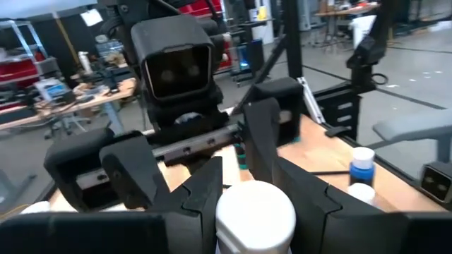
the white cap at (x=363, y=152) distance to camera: 12.8 inches
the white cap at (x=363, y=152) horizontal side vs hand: Right
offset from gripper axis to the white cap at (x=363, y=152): Right: 7.2 inches and down: 3.5 inches
